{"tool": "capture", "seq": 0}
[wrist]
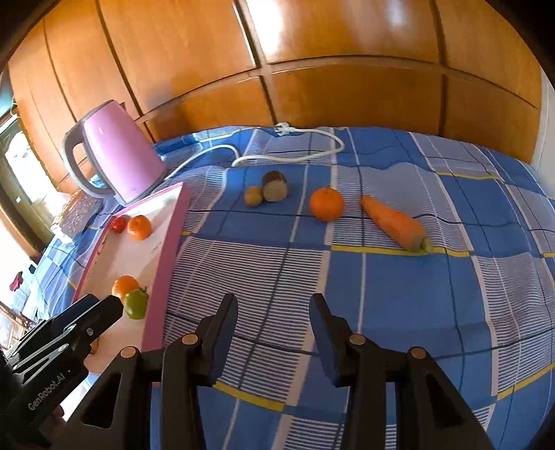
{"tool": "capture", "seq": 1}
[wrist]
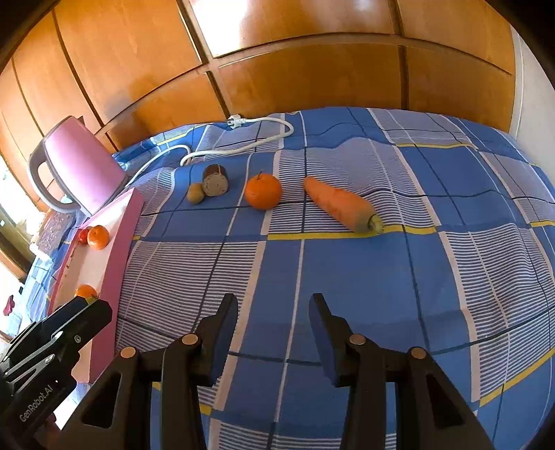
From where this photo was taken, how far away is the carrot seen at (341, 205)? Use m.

0.172 meters or so.

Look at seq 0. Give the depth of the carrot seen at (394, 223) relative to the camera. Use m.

The depth is 0.187 meters.

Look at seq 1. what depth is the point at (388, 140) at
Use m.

Estimated at 0.248 meters.

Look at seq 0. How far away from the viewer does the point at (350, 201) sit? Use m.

That's 0.248 meters.

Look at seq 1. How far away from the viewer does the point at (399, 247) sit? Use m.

About 0.152 meters from the camera.

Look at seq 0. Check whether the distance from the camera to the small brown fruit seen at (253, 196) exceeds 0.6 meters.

No.

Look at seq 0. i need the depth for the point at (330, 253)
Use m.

The camera is 0.208 meters from the point at (330, 253).

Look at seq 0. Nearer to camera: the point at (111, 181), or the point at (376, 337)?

Looks like the point at (376, 337).

